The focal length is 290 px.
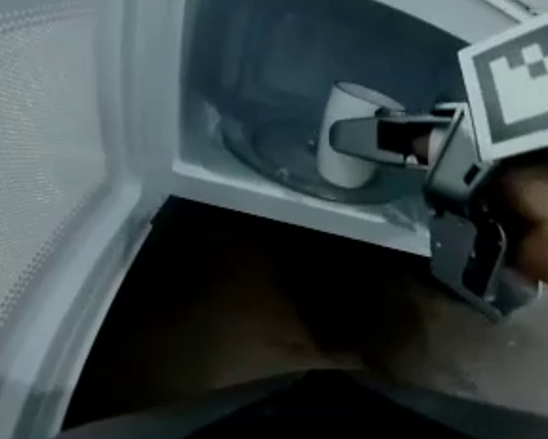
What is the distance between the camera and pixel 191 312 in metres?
0.207

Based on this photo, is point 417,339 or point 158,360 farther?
point 417,339

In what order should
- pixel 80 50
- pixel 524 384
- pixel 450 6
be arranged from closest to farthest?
pixel 80 50 → pixel 450 6 → pixel 524 384

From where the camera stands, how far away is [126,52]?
0.520 ft

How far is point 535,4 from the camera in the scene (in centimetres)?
100.1

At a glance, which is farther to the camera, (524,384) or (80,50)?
(524,384)

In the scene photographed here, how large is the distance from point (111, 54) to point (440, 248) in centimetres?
25.2

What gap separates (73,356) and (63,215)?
0.082m

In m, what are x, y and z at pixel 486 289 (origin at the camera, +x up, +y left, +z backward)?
(-0.047, -0.140, -0.156)

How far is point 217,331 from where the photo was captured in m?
0.199

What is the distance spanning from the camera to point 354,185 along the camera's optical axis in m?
0.300

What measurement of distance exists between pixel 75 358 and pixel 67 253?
6.2 centimetres

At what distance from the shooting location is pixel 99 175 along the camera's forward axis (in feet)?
0.590

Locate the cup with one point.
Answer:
(341, 168)

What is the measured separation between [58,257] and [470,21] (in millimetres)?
300

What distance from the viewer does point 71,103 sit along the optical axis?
13.4 cm

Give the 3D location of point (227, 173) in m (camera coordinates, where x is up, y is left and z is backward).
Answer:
(0.044, 0.045, -0.278)

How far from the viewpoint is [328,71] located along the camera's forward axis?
419 mm
